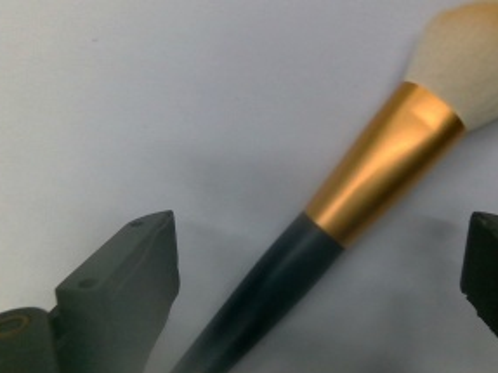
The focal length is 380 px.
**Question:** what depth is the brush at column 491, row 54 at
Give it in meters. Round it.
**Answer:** ~0.09 meters

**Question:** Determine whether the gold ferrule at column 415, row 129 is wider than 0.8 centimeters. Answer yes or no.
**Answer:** Yes

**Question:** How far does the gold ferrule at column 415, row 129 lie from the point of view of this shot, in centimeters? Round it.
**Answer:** ~10 centimeters

